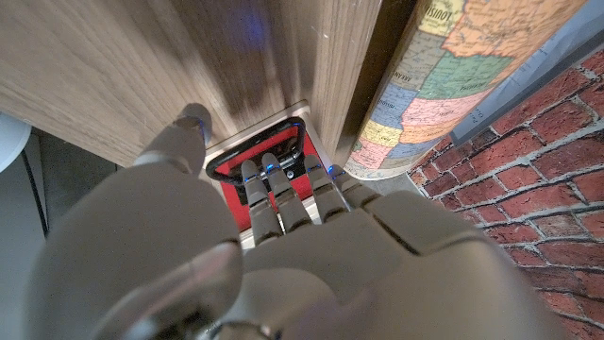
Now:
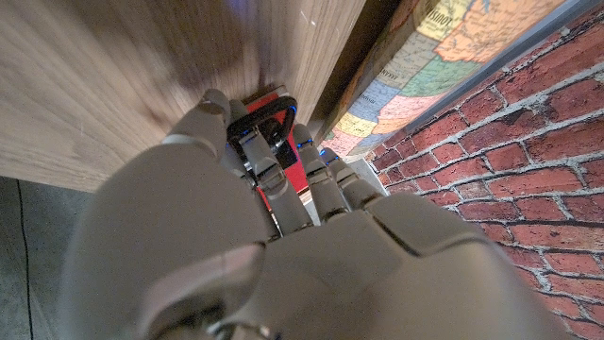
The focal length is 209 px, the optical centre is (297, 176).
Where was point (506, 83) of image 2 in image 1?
[594, 92]
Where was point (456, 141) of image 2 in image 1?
[528, 163]
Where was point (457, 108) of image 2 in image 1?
[526, 124]
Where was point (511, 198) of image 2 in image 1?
out of view
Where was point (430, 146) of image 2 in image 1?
[494, 170]
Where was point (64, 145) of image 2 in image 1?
[134, 135]
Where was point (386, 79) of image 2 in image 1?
[400, 82]
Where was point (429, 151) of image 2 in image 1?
[493, 175]
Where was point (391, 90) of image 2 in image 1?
[407, 92]
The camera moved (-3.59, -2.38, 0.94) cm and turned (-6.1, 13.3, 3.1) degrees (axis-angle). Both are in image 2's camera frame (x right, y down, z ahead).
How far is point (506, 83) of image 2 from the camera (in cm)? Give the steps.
Match in image 1: (594, 92)
Lens distortion: small, but non-square pixels can throw off triangulation
Estimated depth: about 48.9 cm
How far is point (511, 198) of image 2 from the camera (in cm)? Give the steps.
Match in image 1: out of view, so can't triangulate
Estimated depth: about 59.1 cm
